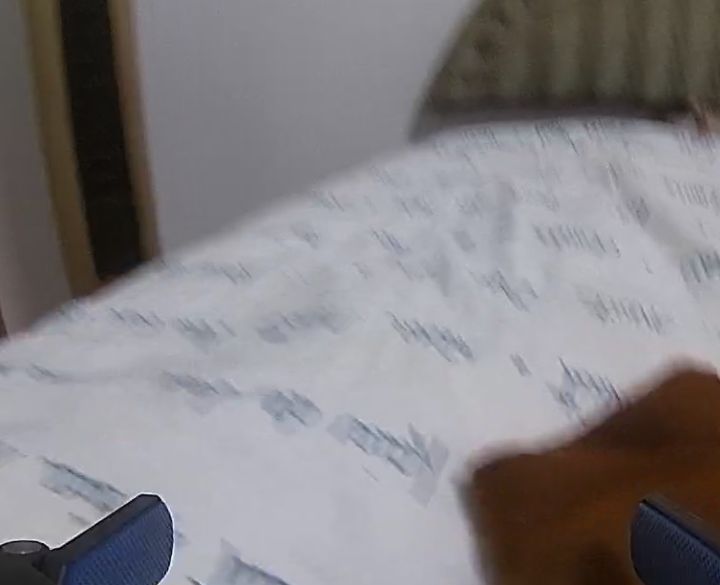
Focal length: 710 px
what depth is the spot at pixel (176, 582) at
(in cm)
~18.8 centimetres
Could you estimate how far the spot at pixel (374, 136) is from the camera in cm?
~105.6 centimetres
Work out how far the spot at pixel (166, 104) is from the camera's viewpoint. (in cm)
~100.8 centimetres
What's the distance from my viewpoint to the spot at pixel (352, 74) in cm?
~101.4 centimetres
camera to the spot at pixel (588, 296) longer than camera to the spot at pixel (391, 378)? True or false?
true
how far away is the spot at pixel (309, 351) from the camera in this shot
(in cm)
~28.9 centimetres
